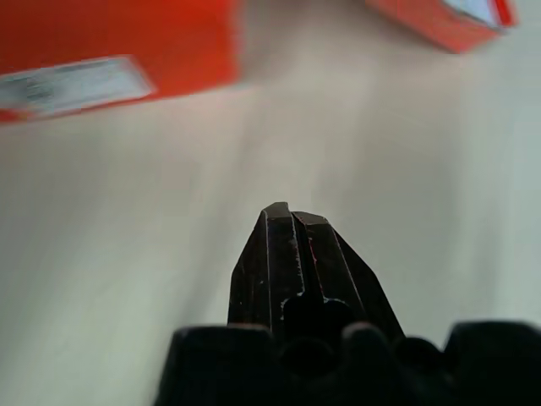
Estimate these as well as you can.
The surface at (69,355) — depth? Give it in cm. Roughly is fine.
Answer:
~14 centimetres
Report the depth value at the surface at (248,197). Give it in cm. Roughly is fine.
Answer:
~16 centimetres
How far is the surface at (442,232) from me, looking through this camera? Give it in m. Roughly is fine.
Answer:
~0.17 metres
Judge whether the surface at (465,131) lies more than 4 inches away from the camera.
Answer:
yes
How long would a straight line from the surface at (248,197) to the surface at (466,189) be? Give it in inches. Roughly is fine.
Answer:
~5 inches
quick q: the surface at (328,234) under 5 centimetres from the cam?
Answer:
no
